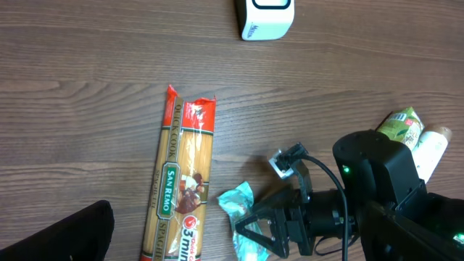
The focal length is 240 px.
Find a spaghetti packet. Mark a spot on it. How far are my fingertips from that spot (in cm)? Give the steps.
Where the fingertips would meet: at (230, 214), depth: about 9.5 cm
Spaghetti packet: at (175, 225), depth: about 32.8 cm
Ahead = object depth - fingertip depth = 32.8 - 9.5 = 23.3 cm
Right of the fingertips: about -8.0 cm
Down from the fingertips: about 9.9 cm
Total distance = sqrt(ahead^2 + right^2 + down^2) = sqrt(23.3^2 + (-8.0)^2 + 9.9^2) = 26.5 cm
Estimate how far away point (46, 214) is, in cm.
32.2
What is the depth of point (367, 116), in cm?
49.0
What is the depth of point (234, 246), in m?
0.365
